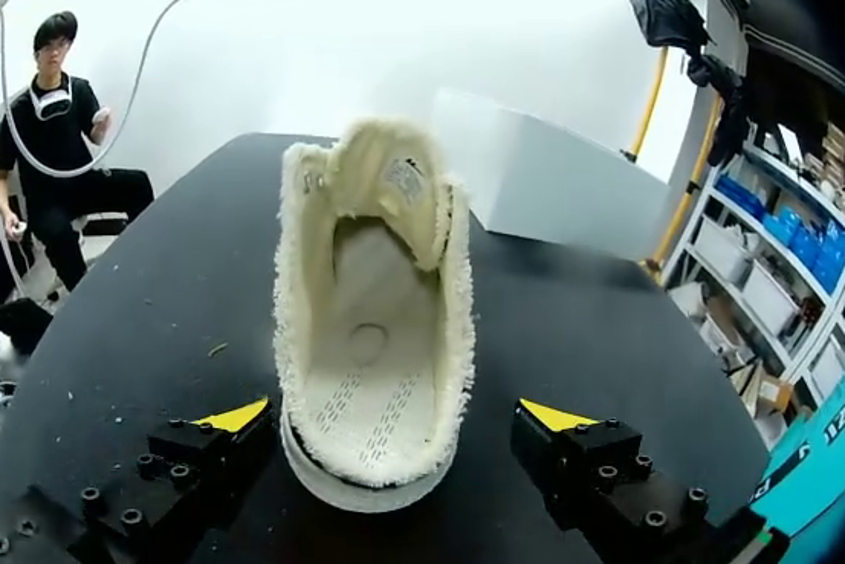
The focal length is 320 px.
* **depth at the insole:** 152 mm
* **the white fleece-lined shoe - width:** 74 mm
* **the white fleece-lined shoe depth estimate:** 175 mm
